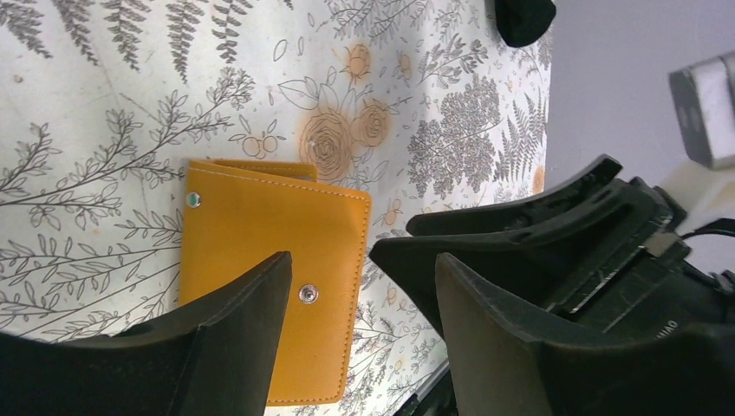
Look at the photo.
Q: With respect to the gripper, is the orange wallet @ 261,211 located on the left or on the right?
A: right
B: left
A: B
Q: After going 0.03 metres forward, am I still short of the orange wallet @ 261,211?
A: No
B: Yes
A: A
